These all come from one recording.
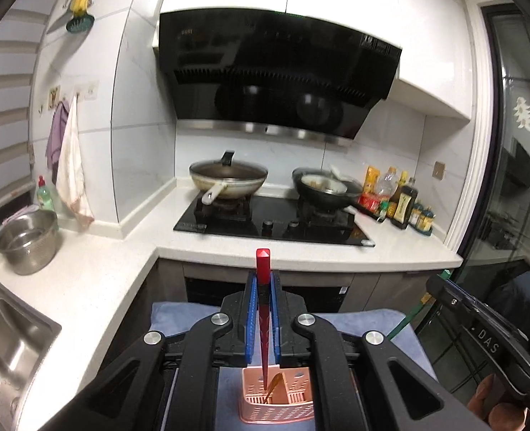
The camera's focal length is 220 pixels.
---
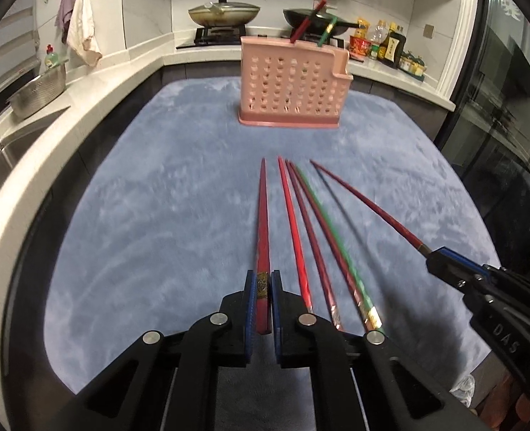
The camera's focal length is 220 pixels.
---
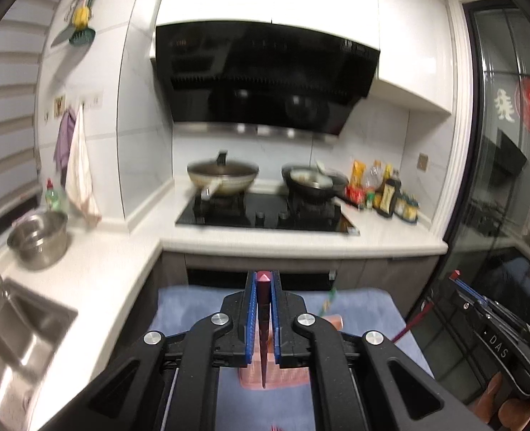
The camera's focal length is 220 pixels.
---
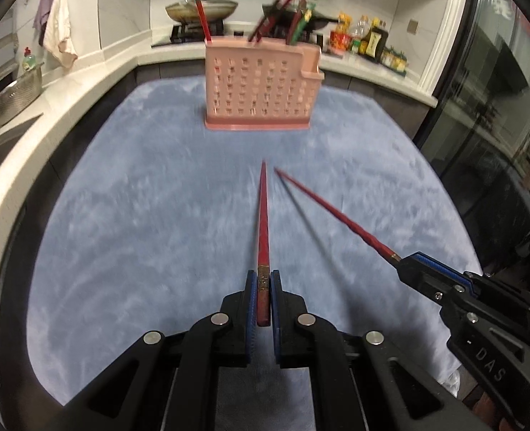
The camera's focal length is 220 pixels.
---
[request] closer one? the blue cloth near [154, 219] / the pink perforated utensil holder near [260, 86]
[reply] blue cloth
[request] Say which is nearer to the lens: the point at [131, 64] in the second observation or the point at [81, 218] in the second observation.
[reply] point at [81, 218] in the second observation
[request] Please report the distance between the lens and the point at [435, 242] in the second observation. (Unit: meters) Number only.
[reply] 0.233
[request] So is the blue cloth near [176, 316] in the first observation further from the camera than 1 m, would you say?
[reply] no
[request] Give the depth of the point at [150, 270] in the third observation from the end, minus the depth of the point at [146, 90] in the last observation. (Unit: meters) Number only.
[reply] -0.225
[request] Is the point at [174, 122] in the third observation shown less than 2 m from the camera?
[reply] yes
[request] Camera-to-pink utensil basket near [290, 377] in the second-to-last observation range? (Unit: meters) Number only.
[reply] 0.334
